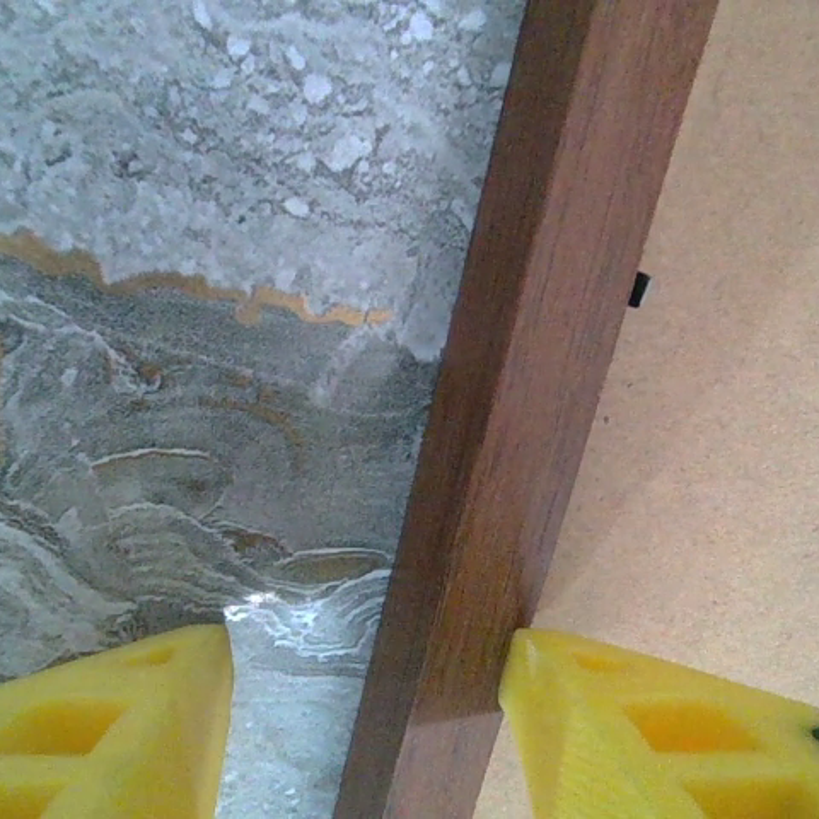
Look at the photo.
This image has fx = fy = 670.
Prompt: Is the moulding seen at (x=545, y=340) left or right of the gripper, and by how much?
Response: Around 2.0 cm to the right.

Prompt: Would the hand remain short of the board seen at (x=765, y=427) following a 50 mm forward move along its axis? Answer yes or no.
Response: no

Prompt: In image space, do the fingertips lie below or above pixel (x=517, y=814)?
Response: In the shot, the fingertips are above pixel (x=517, y=814).

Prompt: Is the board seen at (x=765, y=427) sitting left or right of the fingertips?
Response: Right, as far as I can tell.

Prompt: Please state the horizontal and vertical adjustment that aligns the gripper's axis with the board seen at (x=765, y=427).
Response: The gripper should go 6.5 cm to the right and 2.2 cm up.

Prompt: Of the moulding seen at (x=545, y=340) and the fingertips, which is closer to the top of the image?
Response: The moulding seen at (x=545, y=340) is closer to the top edge than the fingertips.

